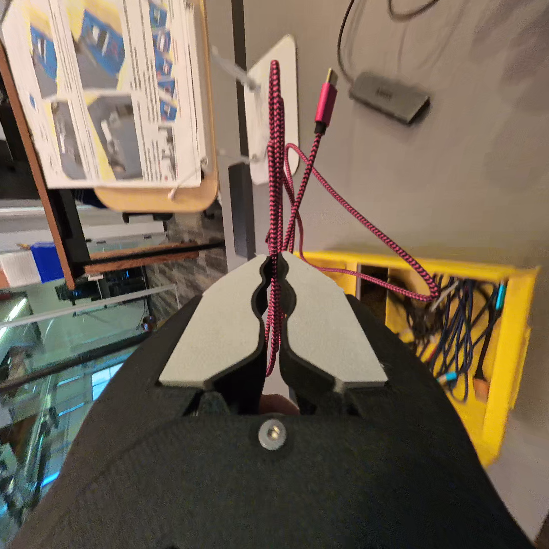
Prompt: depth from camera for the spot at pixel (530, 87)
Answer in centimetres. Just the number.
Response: 21

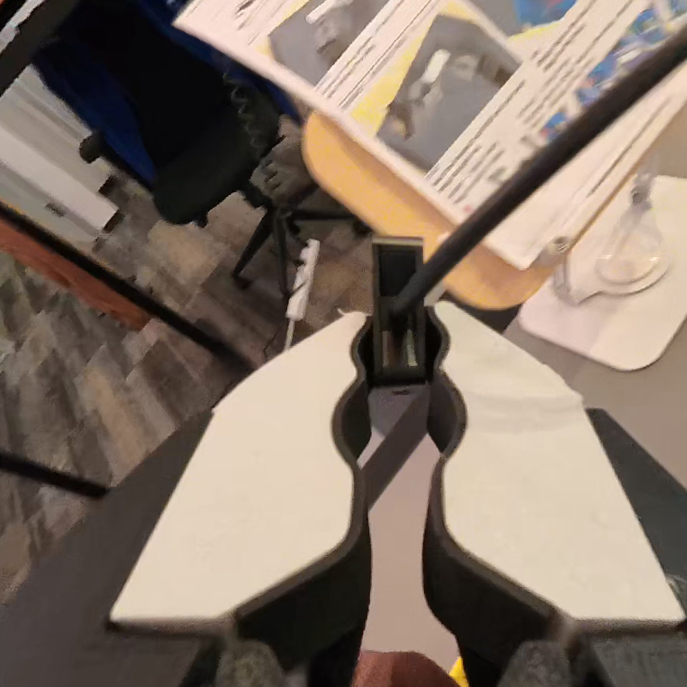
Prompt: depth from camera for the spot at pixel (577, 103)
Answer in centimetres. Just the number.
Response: 44

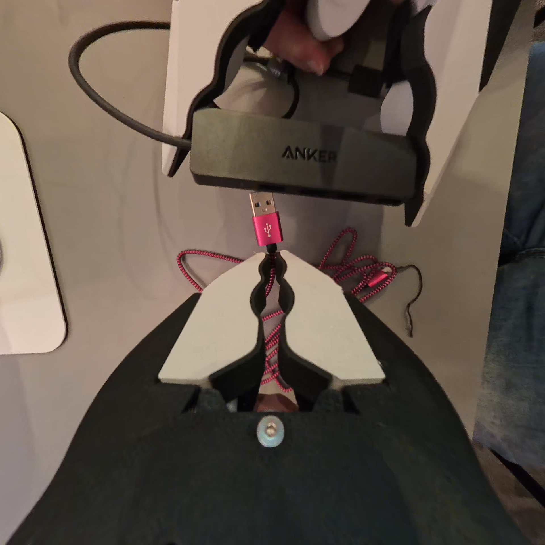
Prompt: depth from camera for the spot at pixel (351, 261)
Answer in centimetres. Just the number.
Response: 20

